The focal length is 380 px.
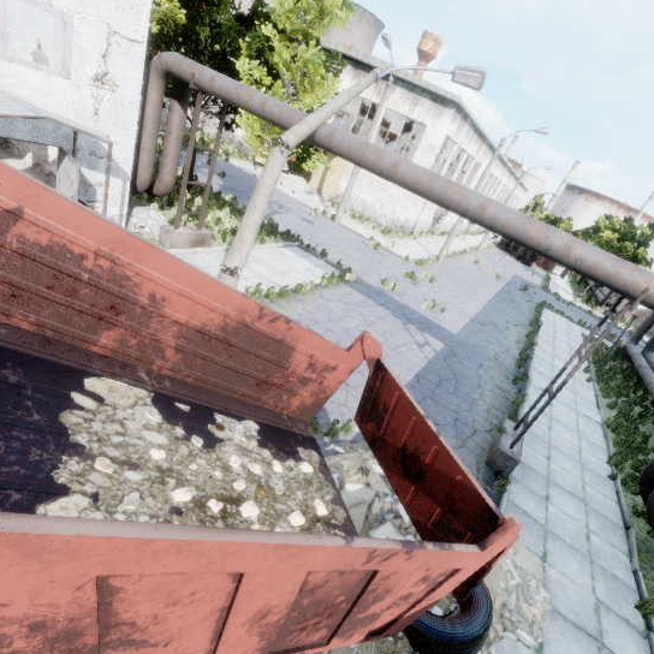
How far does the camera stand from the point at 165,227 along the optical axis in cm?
1319

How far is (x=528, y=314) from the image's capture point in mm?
25651

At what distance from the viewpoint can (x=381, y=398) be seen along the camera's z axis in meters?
5.69

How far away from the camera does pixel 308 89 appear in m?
15.4

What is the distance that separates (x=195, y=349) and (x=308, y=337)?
1.42m

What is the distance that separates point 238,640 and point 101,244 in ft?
11.1

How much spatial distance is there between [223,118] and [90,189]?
4525mm

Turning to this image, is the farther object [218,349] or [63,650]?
[218,349]

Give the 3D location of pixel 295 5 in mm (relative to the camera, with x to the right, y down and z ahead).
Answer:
(-1046, -10900, 13869)

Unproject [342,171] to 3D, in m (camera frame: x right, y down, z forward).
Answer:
(1.33, -12.88, 32.93)

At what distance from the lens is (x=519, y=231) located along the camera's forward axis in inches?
312

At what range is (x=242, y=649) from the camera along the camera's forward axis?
2456 millimetres

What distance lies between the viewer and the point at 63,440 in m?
3.13

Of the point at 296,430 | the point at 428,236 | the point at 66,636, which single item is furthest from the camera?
the point at 428,236

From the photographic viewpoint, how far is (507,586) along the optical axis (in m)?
6.13

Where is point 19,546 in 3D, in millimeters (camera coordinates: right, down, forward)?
(-993, 715, 1248)

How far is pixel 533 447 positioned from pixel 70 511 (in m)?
11.4

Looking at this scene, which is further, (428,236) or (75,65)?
(428,236)

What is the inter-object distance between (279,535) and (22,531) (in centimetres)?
107

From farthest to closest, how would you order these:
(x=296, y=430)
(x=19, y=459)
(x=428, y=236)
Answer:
(x=428, y=236) > (x=296, y=430) > (x=19, y=459)

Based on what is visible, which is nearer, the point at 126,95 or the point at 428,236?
the point at 126,95

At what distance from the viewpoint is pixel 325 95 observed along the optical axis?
576 inches

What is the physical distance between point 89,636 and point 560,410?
15.7 metres
